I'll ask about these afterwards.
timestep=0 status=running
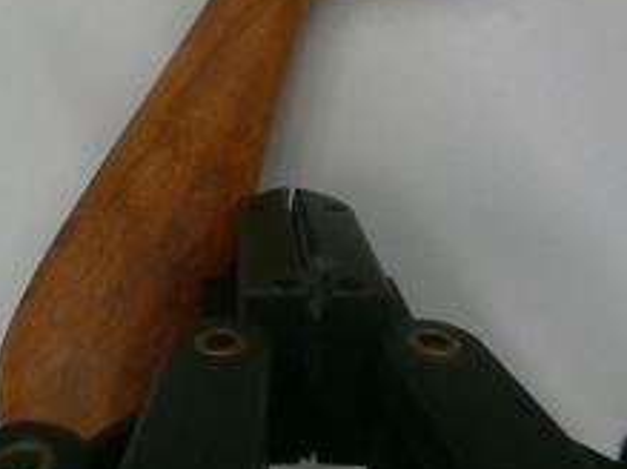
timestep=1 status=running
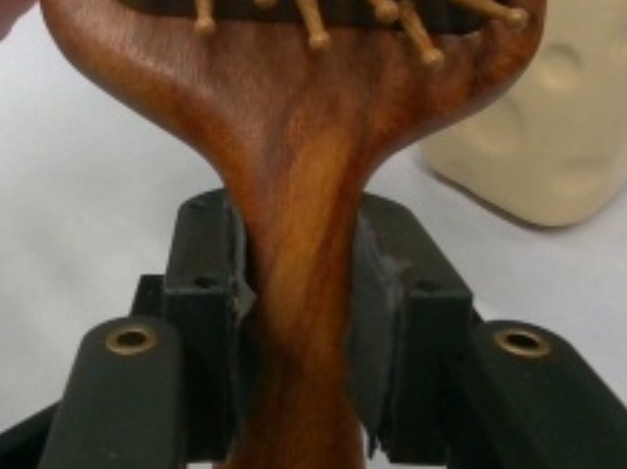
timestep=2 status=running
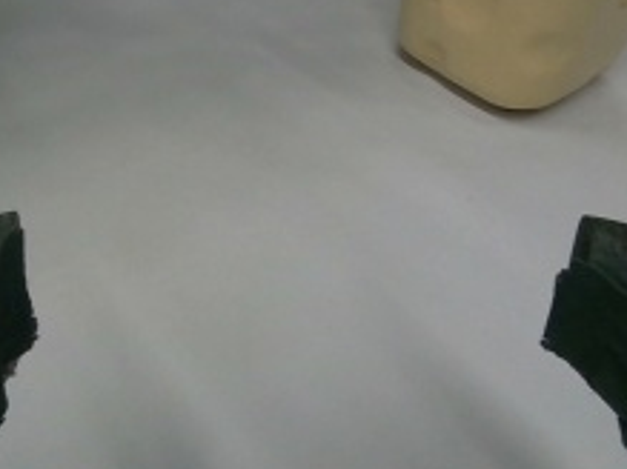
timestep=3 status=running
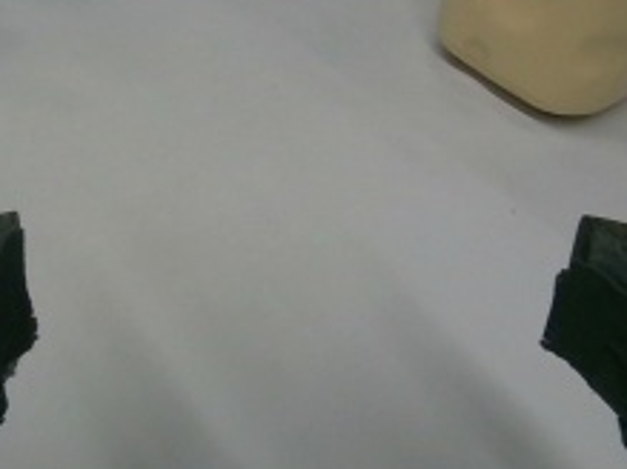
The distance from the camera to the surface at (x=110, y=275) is 188 mm.
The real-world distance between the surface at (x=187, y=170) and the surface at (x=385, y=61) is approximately 112 mm.
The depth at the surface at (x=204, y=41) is 275 mm.
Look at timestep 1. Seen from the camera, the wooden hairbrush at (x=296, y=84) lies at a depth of 80 mm.
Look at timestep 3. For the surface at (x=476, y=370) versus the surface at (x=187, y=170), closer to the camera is the surface at (x=476, y=370).
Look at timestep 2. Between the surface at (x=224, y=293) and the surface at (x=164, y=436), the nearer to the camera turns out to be the surface at (x=164, y=436).
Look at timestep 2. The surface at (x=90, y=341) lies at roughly 180 mm from the camera.
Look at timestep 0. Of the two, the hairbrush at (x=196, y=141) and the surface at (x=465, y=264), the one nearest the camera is the hairbrush at (x=196, y=141).
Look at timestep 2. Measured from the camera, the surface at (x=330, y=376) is 185 mm away.
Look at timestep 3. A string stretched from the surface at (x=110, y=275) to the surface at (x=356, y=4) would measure 199 mm.
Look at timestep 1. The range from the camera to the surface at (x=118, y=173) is 297 mm.
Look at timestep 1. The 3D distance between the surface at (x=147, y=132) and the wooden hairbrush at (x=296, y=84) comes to 258 mm.
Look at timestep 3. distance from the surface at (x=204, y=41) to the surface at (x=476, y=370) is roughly 181 mm
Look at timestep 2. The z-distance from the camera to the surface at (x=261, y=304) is 198 mm.
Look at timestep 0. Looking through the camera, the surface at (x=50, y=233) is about 106 mm away.
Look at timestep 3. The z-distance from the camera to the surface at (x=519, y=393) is 184 mm.
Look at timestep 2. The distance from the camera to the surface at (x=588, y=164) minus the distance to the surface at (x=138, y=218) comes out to 50 mm.
